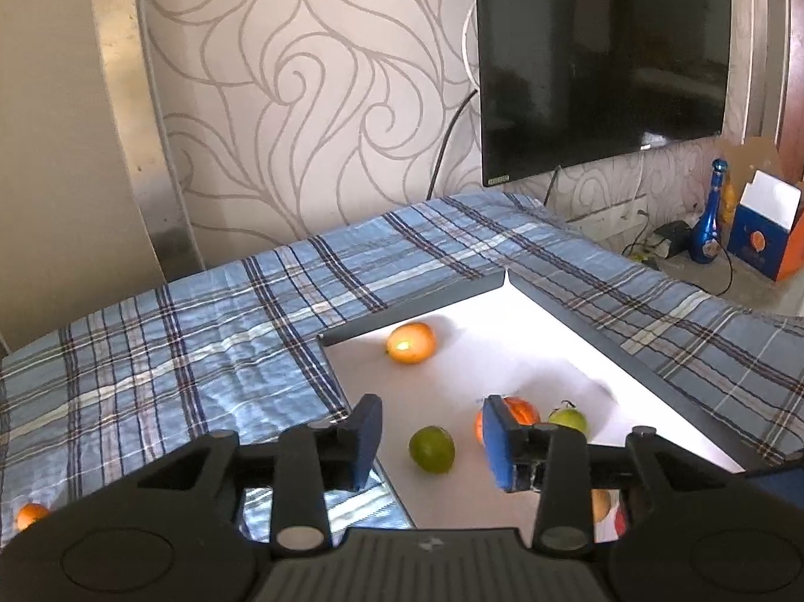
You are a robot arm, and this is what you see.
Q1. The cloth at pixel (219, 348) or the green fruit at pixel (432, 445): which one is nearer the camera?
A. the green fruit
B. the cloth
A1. A.

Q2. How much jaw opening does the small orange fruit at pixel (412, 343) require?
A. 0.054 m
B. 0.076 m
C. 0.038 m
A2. C.

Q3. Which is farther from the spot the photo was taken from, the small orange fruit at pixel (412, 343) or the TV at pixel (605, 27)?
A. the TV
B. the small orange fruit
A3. A.

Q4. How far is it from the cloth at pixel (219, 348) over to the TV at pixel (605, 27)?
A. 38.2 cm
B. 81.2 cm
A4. B.

